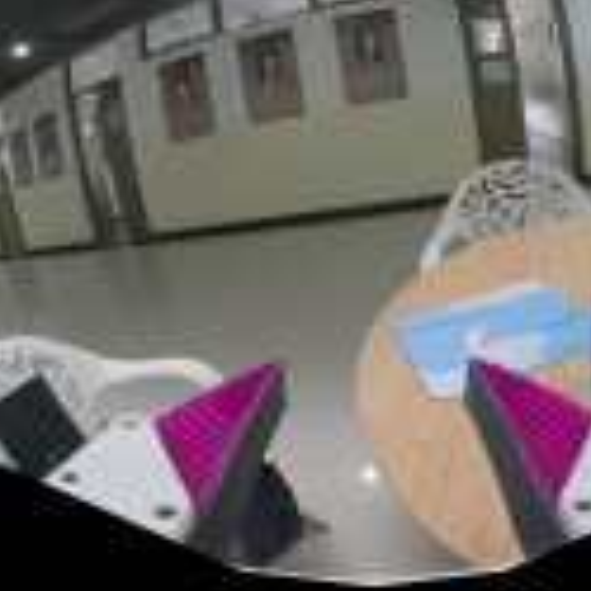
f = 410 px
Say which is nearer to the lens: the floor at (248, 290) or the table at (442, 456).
the table
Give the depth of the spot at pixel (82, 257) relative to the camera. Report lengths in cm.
510.6 cm
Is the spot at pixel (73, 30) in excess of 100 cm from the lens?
yep
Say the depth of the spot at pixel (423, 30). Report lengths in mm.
3161 mm
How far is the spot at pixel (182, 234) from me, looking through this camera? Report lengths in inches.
186.3 in
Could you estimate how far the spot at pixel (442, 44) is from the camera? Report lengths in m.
3.184 m
